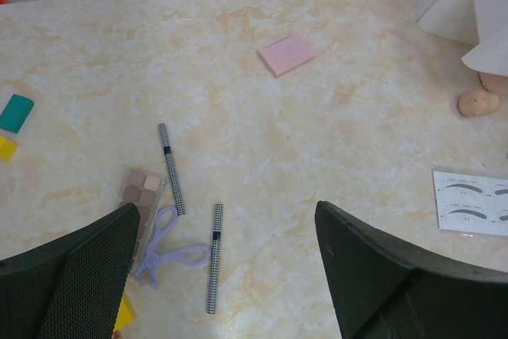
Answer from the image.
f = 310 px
1. If the image were mirrored left-to-right, which side would the teal block @ (13,118) be on relative to the palette @ (143,186), right or left?
Right.
2. If pixel rows were numbered from the bottom of the photo upward, which of the palette @ (143,186) or the teal block @ (13,118) would sit on a lower-numbered row?
The palette.
3. If this photo were flipped left to right, which half would the palette @ (143,186) appear in, left or right?
Right.
